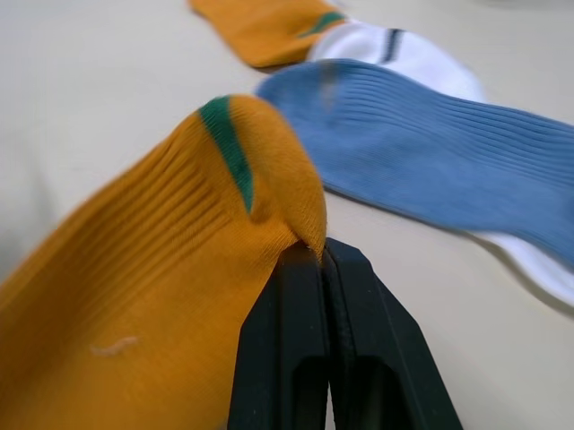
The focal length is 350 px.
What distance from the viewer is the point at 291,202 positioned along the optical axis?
9.8cm

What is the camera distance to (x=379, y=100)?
0.179m

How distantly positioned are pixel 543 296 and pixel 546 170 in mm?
61

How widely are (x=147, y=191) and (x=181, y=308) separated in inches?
1.56

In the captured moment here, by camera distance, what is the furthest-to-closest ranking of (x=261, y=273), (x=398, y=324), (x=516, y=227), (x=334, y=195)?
(x=334, y=195) > (x=516, y=227) > (x=261, y=273) > (x=398, y=324)

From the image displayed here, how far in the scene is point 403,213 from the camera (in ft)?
0.496

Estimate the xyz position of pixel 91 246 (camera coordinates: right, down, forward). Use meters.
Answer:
(-0.062, 0.011, 0.110)

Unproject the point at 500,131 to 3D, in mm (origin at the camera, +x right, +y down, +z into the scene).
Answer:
(101, -39, 164)

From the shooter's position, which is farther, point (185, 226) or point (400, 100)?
point (400, 100)

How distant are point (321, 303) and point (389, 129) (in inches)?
4.99

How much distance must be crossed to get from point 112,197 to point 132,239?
0.015 metres

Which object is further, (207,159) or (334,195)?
(334,195)

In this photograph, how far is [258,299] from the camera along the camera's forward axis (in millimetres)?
72

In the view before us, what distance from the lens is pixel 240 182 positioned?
0.112 metres

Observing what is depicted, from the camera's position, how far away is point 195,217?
0.116 meters

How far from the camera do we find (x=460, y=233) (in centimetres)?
14.6

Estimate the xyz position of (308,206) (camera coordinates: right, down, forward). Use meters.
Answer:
(0.006, -0.002, 0.095)

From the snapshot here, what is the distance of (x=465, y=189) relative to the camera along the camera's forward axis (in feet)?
0.499

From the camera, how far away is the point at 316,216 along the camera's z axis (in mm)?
94

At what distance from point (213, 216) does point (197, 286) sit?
0.93 inches

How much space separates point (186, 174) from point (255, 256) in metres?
0.034

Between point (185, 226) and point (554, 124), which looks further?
point (554, 124)

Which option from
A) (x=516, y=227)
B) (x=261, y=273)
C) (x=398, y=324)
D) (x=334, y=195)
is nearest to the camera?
(x=398, y=324)
